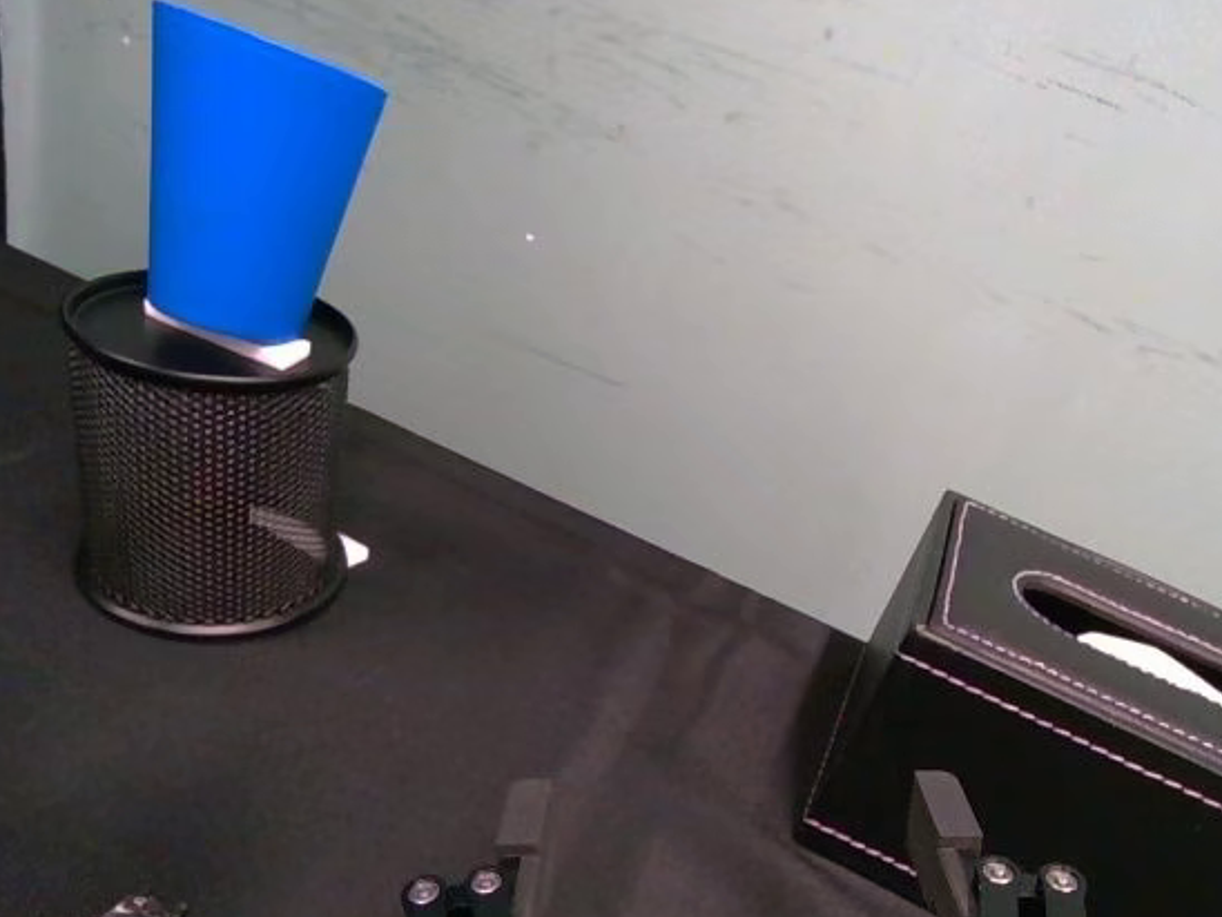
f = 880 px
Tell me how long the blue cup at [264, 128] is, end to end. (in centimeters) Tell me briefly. close to 8 centimeters
